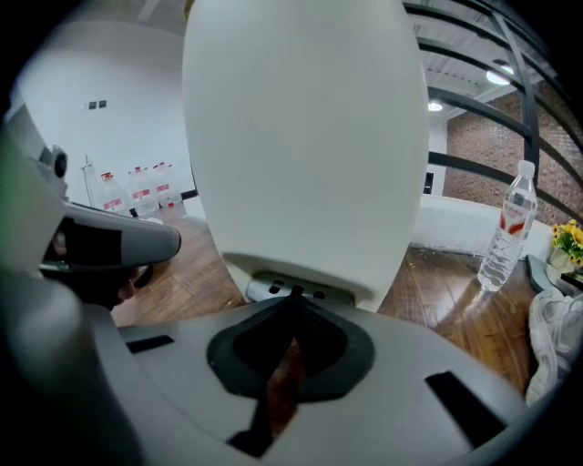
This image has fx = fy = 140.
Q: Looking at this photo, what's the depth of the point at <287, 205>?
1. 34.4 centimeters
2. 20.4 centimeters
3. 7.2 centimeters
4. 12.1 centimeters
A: 3. 7.2 centimeters
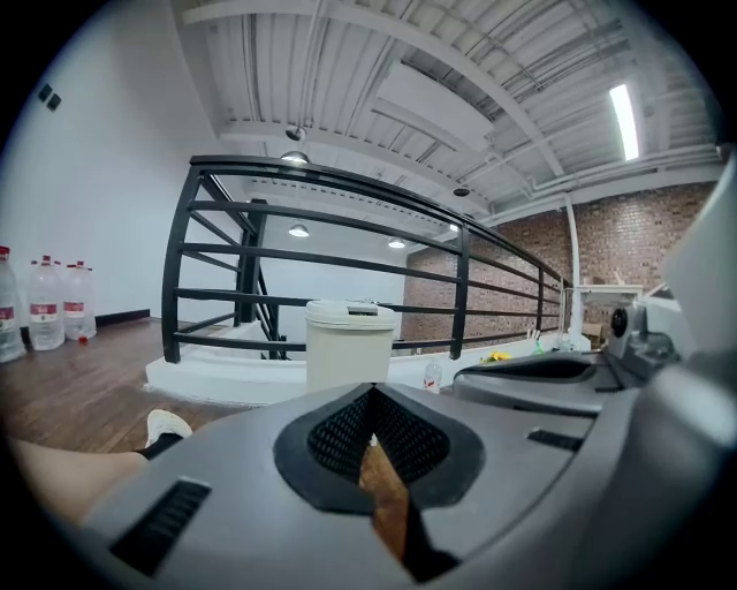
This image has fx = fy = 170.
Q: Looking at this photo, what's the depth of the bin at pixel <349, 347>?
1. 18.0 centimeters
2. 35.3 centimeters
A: 2. 35.3 centimeters
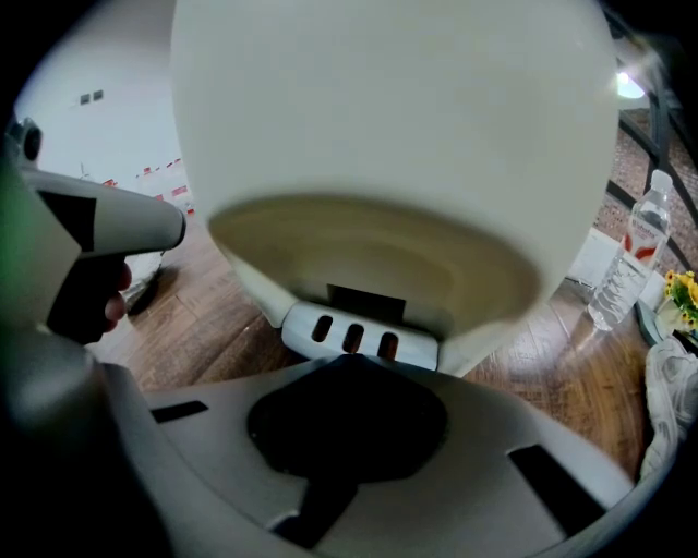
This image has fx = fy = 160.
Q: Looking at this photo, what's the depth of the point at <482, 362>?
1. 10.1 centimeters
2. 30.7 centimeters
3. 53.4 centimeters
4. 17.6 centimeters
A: 1. 10.1 centimeters
